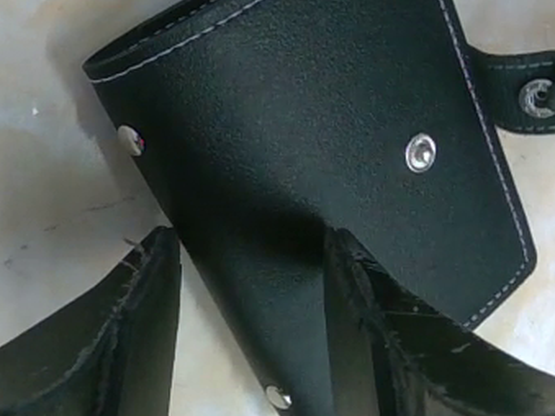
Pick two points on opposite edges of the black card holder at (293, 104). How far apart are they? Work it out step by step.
Physical size ~ 7.5 cm
Edges: (192, 255), (477, 93)
Size in pixels = sqrt((477 - 192)**2 + (255 - 93)**2) = 328 px
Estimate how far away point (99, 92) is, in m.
0.136
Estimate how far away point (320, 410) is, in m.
0.165
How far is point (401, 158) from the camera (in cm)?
15.9
